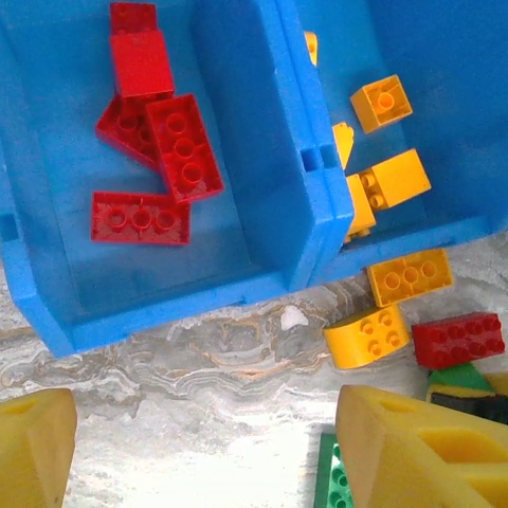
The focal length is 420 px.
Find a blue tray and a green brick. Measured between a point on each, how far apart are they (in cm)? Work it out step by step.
Blue tray: at (32, 58), depth ≈ 28.8 cm
Green brick: at (463, 376), depth ≈ 31.0 cm
Gap across the image ≈ 39.0 cm
Depth gap = 31.0 - 28.8 = 2.2 cm
Straight-line distance = √(gap across the image² + depth gap²) = √(39.0² + 2.2²) = 39.1 cm
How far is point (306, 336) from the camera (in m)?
0.312
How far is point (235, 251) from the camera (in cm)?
30.4
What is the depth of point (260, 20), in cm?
20.5
